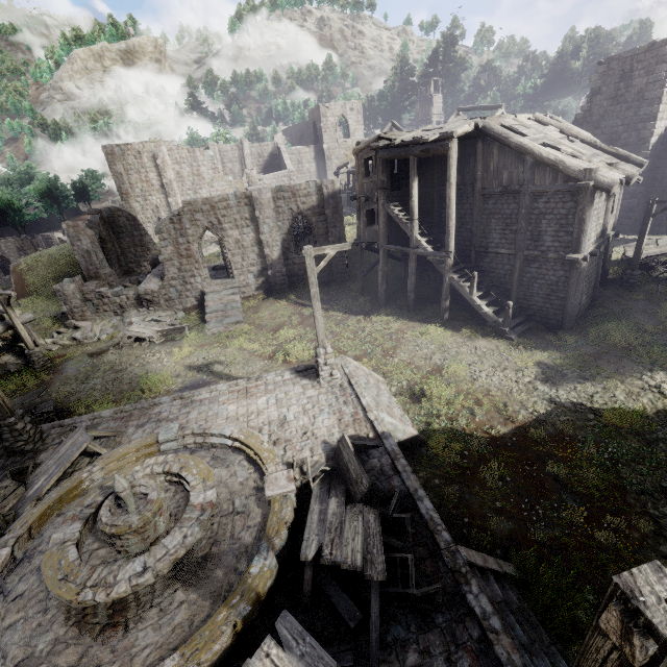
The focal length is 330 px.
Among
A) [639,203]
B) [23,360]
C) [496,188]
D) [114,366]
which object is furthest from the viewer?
[639,203]

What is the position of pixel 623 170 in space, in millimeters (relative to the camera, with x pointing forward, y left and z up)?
(14492, -12613, 7088)

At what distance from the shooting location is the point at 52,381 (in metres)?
17.9

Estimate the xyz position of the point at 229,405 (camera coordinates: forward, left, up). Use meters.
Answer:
(11.53, 3.59, -2.50)

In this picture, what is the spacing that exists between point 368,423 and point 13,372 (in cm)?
2206

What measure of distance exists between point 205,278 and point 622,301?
2546 centimetres

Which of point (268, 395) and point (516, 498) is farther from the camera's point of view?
point (268, 395)

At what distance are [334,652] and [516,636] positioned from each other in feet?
9.95

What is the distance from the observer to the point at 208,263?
31.8m

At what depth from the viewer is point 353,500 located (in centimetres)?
751

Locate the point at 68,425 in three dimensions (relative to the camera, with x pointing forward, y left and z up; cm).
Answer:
(1158, 921, -320)

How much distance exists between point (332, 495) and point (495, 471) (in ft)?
16.4

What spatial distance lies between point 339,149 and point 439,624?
165 ft

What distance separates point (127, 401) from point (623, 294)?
2489 centimetres

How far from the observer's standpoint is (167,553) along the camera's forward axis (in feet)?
19.5

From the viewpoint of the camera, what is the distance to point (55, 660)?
17.1 ft

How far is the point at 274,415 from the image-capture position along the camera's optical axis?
10789mm

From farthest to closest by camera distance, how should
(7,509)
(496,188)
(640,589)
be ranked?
(496,188) > (7,509) > (640,589)

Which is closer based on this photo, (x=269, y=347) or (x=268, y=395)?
(x=268, y=395)

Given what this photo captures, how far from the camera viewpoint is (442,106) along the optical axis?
63.5 metres

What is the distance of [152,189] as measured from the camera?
38.7 m

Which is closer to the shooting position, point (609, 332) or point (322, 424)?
point (322, 424)

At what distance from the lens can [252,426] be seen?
10.4m
